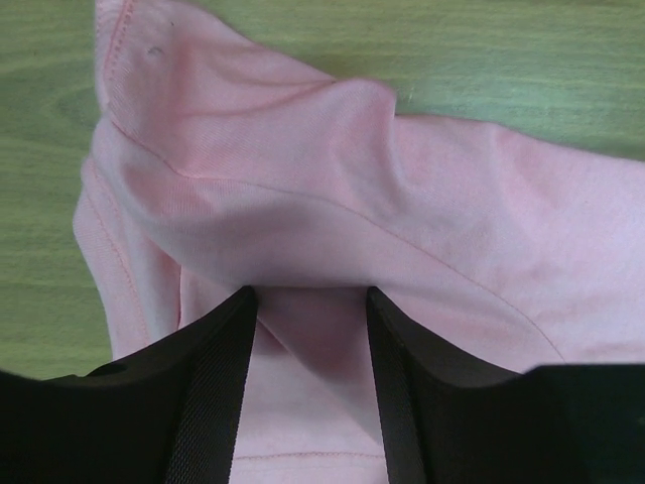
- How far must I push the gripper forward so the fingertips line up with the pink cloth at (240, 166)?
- Looks like 2.2 cm.
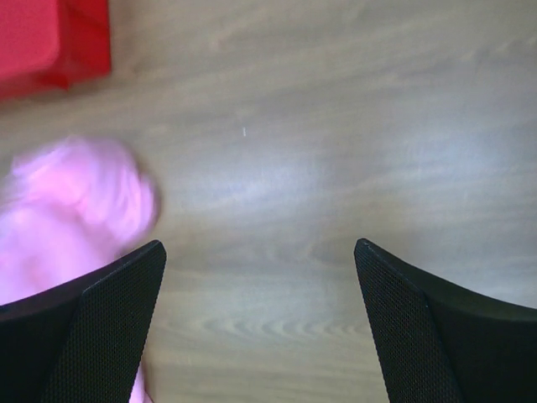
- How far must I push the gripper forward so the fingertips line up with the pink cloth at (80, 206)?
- Looks like 14.0 cm.
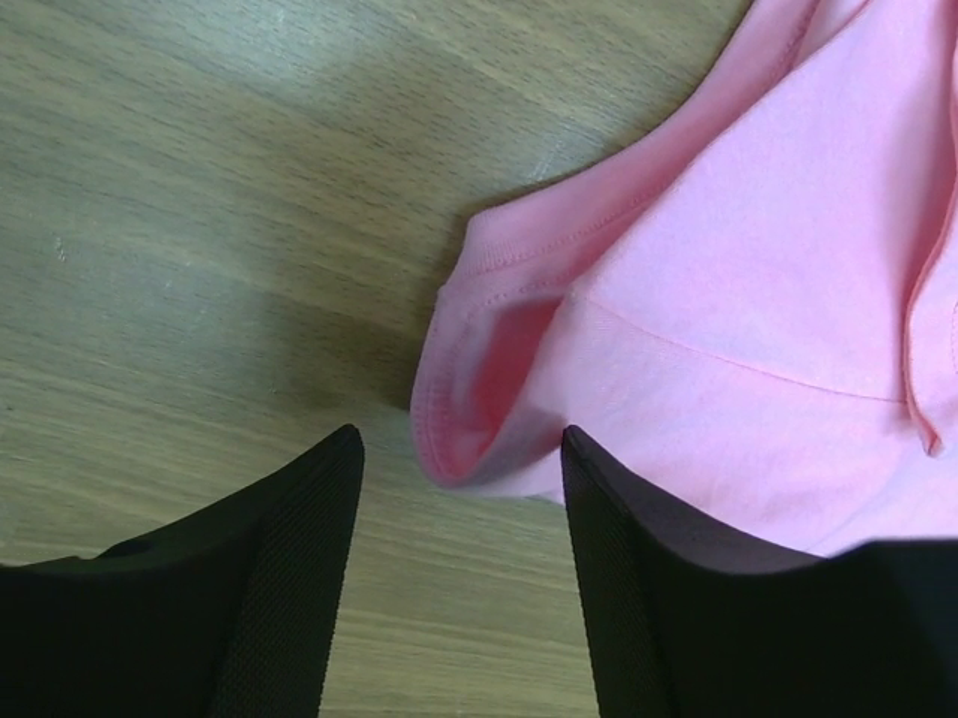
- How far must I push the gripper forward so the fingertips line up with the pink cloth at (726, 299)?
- Looks like 3.2 cm.
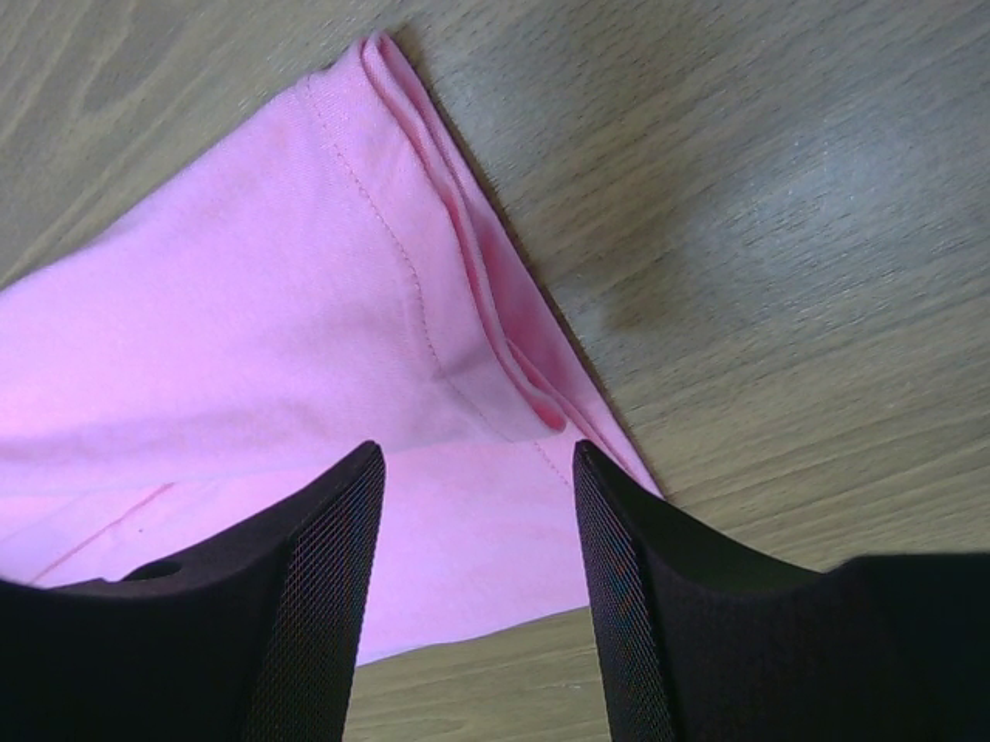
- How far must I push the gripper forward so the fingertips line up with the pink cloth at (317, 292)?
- Looks like 5.6 cm.
